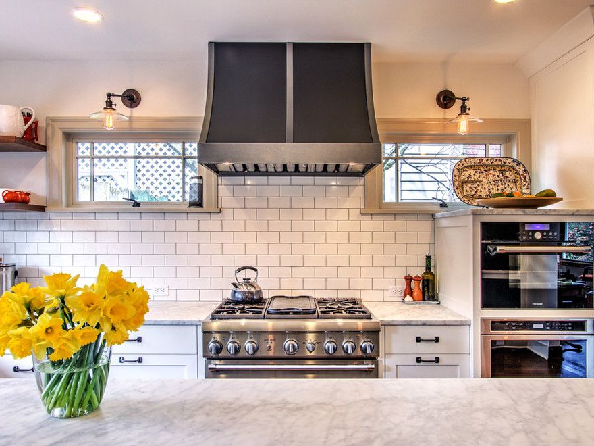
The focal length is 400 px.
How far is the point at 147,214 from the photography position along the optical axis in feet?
9.51

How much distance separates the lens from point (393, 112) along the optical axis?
2.94m

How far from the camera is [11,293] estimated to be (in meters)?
0.89

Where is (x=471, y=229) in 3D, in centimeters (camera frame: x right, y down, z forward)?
(99, 4, 232)

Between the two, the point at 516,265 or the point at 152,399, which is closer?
the point at 152,399

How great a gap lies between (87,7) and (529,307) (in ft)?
9.67

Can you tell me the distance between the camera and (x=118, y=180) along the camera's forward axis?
2998 mm

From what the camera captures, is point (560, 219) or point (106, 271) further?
point (560, 219)

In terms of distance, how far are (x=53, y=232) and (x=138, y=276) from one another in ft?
2.25

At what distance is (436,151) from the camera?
3.06 m

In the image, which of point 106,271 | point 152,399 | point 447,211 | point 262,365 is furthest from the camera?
point 447,211

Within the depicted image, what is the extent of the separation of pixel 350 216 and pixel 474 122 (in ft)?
3.69

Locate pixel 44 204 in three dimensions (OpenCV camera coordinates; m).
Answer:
(-1.82, -0.13, 2.86)

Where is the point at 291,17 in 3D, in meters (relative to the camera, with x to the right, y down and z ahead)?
(-0.03, -1.16, 2.28)

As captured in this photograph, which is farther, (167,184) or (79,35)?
(167,184)

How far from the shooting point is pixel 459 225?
2.50 m

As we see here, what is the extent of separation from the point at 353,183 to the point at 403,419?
210 centimetres

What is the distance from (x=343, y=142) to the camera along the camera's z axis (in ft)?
7.88

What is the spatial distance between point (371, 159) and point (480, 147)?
1.27 meters

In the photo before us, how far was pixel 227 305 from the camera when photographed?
262cm

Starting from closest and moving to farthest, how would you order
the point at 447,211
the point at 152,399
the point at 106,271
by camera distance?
the point at 106,271
the point at 152,399
the point at 447,211

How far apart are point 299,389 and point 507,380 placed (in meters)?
0.63

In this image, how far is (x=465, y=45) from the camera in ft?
8.75
